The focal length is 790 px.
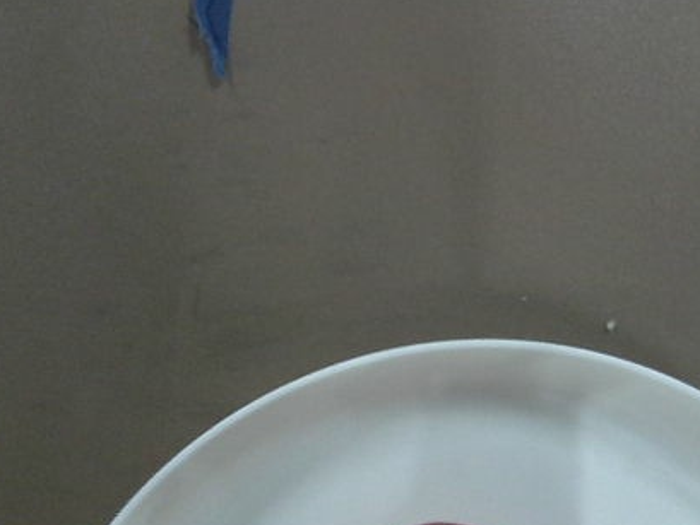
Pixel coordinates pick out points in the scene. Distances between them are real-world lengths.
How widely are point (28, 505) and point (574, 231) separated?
135 millimetres

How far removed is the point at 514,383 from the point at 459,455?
20mm

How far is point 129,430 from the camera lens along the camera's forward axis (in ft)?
0.576

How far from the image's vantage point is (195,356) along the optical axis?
0.177 m

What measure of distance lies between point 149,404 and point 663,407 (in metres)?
0.109

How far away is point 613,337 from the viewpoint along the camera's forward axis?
175 mm

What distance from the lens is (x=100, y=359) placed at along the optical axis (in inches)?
6.98

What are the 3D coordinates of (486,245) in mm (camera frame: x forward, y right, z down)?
(178, 31, -4)

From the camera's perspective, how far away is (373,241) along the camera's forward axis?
0.179m

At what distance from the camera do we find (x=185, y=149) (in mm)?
182

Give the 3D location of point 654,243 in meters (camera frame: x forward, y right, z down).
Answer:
(0.177, 0.069, -0.004)

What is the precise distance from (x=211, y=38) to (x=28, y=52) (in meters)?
0.041

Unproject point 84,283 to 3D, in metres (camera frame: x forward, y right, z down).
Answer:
(0.179, -0.059, 0.005)

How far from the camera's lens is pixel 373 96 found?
7.17 inches

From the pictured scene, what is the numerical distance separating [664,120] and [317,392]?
101 millimetres

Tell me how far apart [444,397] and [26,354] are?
0.092 m

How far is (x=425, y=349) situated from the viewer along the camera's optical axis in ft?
0.516

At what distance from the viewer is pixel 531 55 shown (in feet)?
0.598
